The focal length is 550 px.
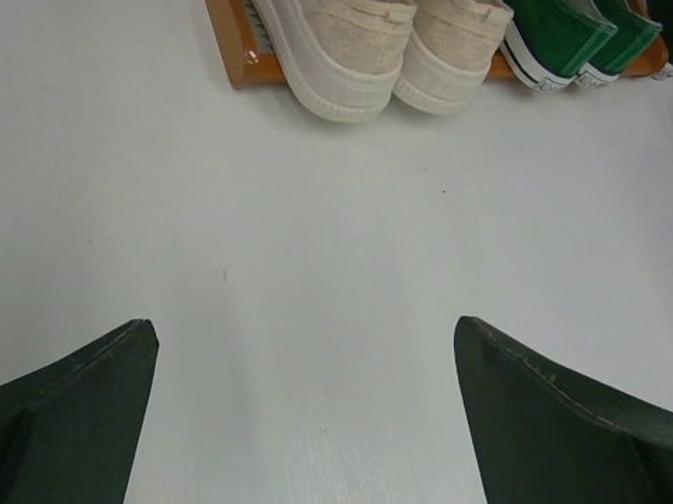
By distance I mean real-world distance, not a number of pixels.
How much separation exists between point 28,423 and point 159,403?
246 millimetres

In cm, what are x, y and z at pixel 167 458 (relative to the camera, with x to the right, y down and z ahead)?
(-9.5, 11.7, 30.1)

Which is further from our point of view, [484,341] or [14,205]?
[14,205]

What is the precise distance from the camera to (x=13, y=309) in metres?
0.296

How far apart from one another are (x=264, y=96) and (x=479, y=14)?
164mm

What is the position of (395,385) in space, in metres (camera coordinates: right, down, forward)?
(0.040, 0.091, 0.377)

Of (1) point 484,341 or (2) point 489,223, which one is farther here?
(2) point 489,223

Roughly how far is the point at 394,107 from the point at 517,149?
12.8cm

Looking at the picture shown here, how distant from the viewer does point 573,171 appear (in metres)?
0.537

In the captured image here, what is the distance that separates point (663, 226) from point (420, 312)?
12.26 inches

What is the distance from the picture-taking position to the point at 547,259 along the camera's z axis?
479mm

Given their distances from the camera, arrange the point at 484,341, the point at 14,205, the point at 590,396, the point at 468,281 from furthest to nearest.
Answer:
the point at 468,281
the point at 14,205
the point at 484,341
the point at 590,396

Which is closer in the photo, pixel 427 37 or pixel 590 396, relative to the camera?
pixel 590 396

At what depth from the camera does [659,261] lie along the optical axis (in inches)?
21.20

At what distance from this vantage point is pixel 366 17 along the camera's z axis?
13.75 inches

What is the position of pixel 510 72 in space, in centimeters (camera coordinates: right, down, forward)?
(16.0, -16.6, 51.9)

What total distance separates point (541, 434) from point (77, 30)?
404 millimetres

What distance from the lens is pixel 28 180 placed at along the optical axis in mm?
326

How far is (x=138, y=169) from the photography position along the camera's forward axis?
0.358 metres

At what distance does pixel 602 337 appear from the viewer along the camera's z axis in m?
0.471

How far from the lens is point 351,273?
396 millimetres

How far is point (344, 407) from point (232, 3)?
29.7 cm

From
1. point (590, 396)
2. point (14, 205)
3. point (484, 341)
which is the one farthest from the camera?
point (14, 205)
